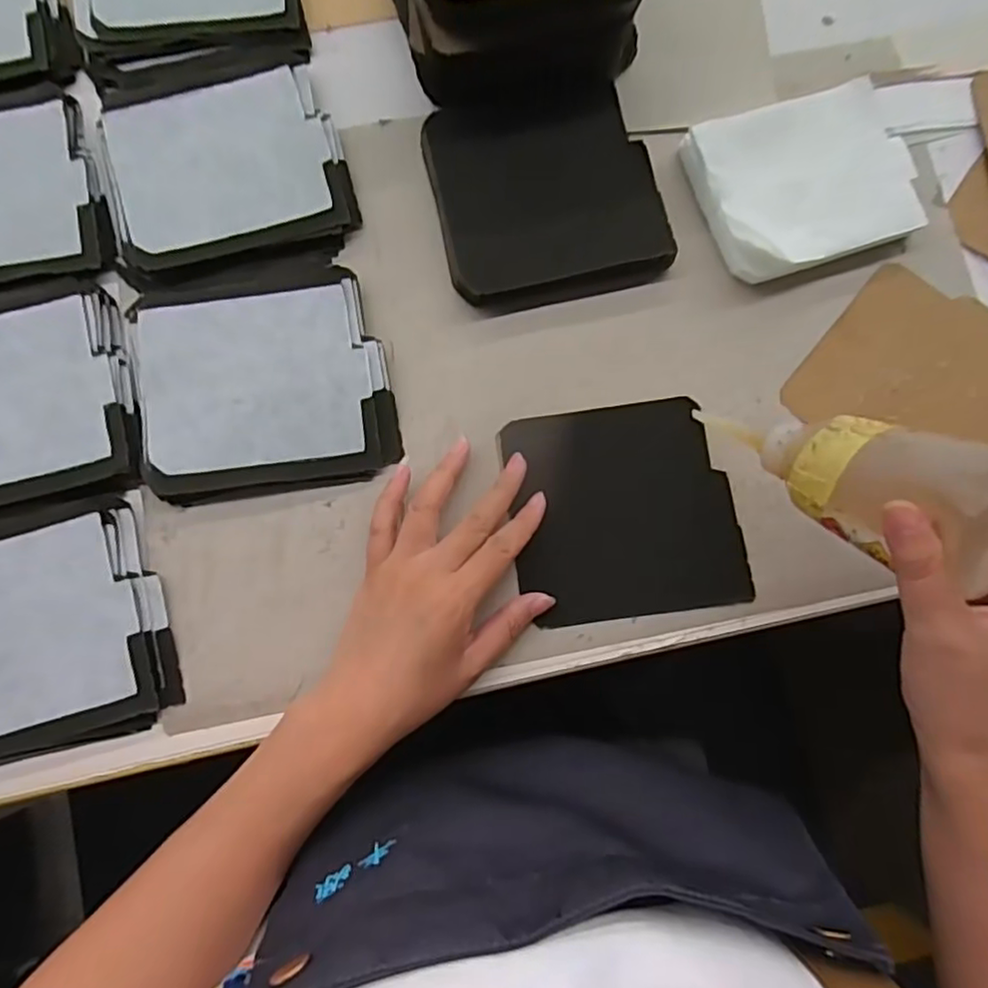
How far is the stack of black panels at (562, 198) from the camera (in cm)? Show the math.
Opposite edges: (439, 224), (655, 176)
Actual span ≈ 14.4 cm
Span in the image = sqrt((655 - 439)^2 + (224 - 176)^2) = 221 px
Focal length ≈ 640 px
Depth = focal length * actual span / span in the image = 640 * 14.4 / 221 = 41.7 cm
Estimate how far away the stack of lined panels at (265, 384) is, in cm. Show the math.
Opposite edges: (136, 396), (387, 360)
Actual span ≈ 15.7 cm
Span in the image = sqrt((387 - 136)^2 + (396 - 360)^2) = 254 px
Depth = focal length * actual span / span in the image = 640 * 15.7 / 254 = 39.6 cm
